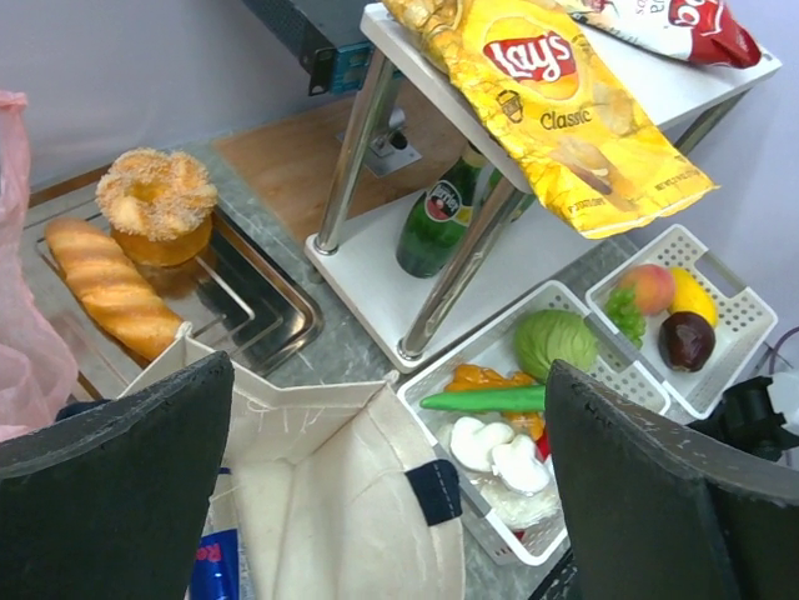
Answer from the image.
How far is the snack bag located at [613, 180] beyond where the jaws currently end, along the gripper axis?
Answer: 22.6 cm
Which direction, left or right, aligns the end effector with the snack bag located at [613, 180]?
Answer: Right
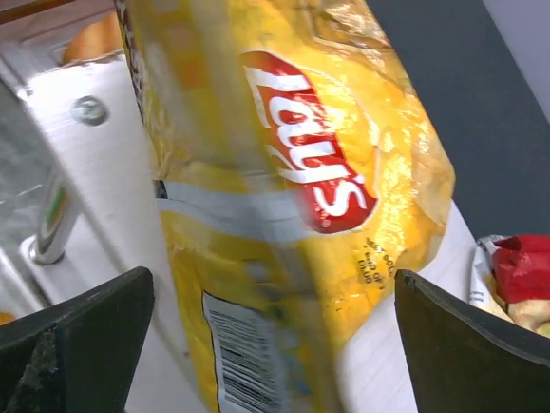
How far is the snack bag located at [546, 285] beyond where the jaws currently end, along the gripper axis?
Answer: 6.3 cm
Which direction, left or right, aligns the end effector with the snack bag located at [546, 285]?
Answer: Right
